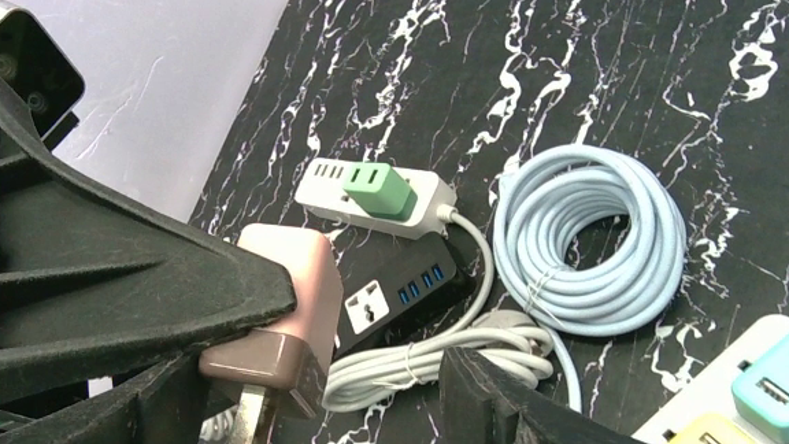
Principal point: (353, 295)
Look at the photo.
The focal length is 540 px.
- Give the coordinates of the black power strip relative to where the fingertips meet when the gripper is closed, in cm, camera axes x right, y down, z forward.
= (6.0, -2.6, 24.6)
